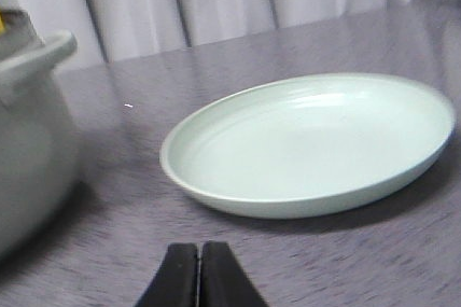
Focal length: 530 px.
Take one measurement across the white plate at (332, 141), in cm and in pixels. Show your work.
Physical size ≈ 18.7 cm
Edge pixels: (165, 172), (455, 119)
Size in pixels = √((455 − 165)² + (172 − 119)²) = 295 px
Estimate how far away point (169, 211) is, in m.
0.366
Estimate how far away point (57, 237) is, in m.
0.368
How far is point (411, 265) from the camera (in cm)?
26.9
